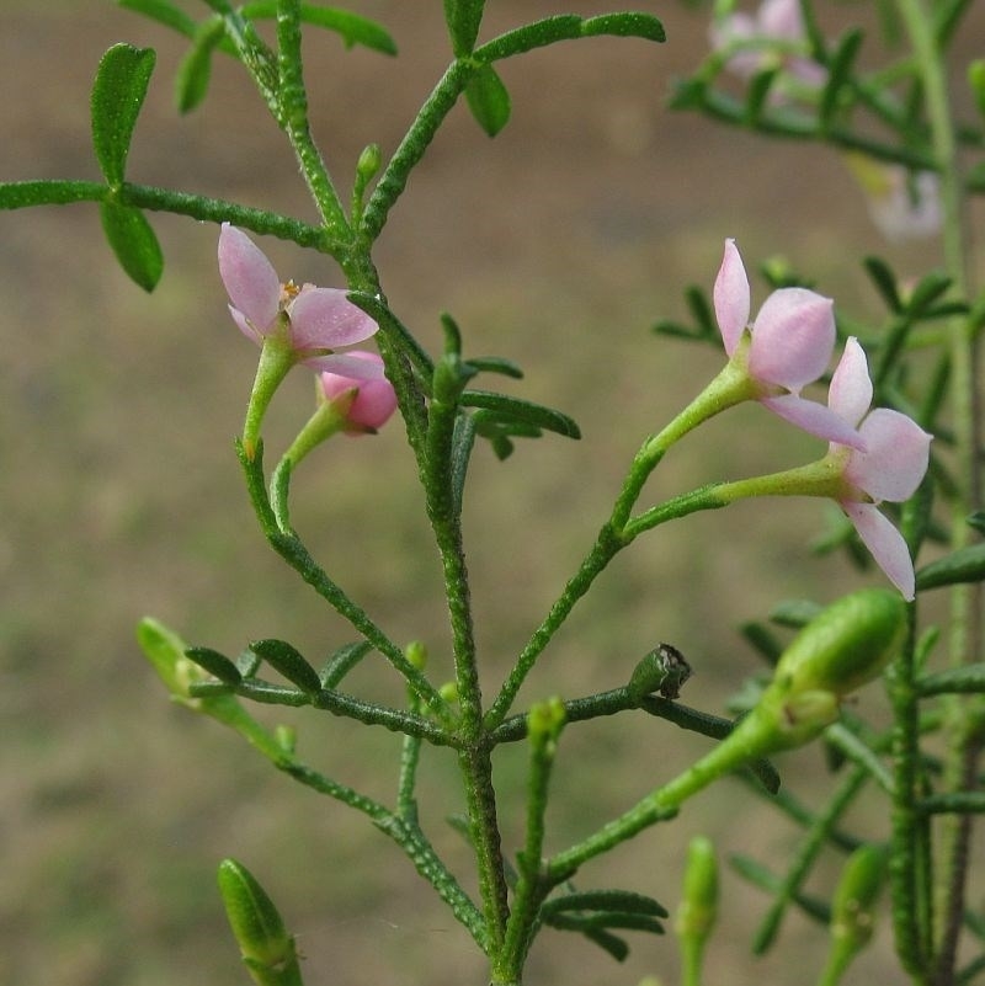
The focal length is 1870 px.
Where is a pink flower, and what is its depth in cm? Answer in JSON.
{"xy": [877, 464], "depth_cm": 7.9}
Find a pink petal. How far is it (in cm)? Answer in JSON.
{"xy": [731, 297], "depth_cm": 7.7}
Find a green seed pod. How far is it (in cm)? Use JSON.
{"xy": [844, 644], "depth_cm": 7.1}
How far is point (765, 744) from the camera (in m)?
0.072
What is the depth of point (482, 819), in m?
0.080
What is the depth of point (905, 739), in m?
0.098
